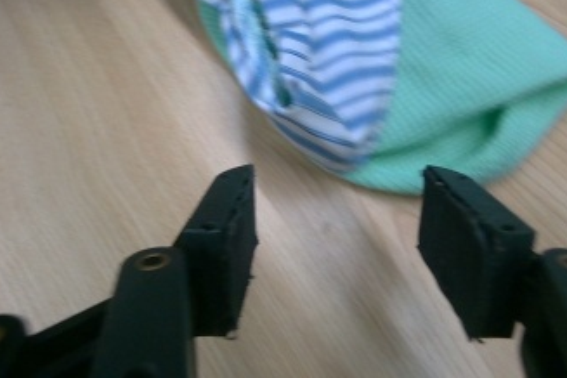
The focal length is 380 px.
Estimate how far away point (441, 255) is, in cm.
8.8
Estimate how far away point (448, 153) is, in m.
0.142
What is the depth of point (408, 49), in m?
0.154
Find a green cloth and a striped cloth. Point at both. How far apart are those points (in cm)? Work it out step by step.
Green cloth: pixel (495, 73), depth ≈ 15.1 cm
Striped cloth: pixel (311, 14), depth ≈ 15.0 cm
Gap in the image plane ≈ 7.7 cm
Depth gap = 15.1 − 15.0 = 0.1 cm
Straight-line distance = √(gap in the image plane² + depth gap²) = √(7.7² + 0.1²) = 7.7 cm
